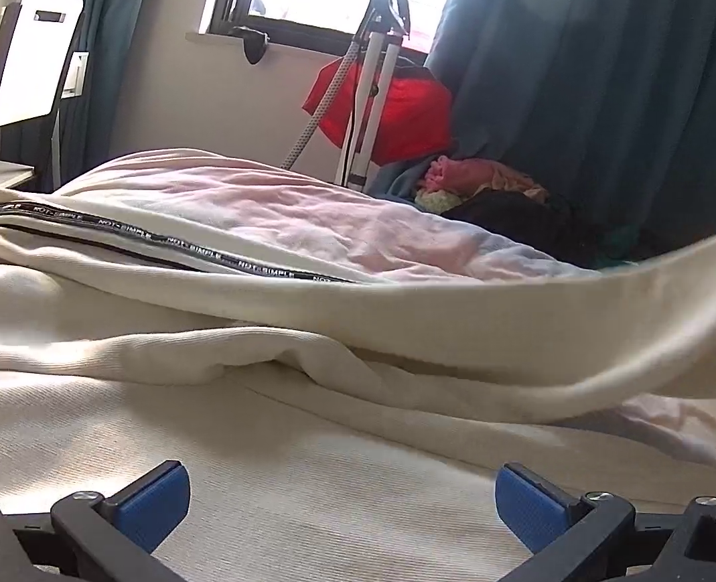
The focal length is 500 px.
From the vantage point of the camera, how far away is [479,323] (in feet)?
0.921

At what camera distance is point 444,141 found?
4.427 ft

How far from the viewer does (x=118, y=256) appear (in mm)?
313

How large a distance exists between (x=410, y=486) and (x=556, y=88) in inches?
63.99

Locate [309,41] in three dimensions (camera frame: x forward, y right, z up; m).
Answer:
(1.585, -0.161, 0.877)

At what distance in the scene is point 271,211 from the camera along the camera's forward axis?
54.4cm

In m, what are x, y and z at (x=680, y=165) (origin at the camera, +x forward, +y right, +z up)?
(1.543, 1.203, 0.503)

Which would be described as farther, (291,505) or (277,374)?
(277,374)

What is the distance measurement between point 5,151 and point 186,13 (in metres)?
0.840

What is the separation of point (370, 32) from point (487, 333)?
1013 mm

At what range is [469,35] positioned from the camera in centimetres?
142.9

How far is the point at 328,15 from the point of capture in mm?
1628

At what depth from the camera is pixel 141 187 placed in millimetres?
509

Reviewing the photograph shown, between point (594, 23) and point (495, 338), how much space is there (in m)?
1.631

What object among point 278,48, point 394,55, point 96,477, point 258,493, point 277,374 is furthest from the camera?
point 278,48

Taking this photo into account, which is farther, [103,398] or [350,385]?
[350,385]

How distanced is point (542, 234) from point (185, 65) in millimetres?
1321

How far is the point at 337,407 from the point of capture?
0.259 metres

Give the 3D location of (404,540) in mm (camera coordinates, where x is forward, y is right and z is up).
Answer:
(199, 21, -109)

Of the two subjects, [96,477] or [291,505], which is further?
[291,505]

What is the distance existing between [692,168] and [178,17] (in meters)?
1.954

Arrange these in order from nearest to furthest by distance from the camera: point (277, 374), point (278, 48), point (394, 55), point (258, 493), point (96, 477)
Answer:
point (96, 477), point (258, 493), point (277, 374), point (394, 55), point (278, 48)

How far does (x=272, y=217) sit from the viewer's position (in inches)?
20.79
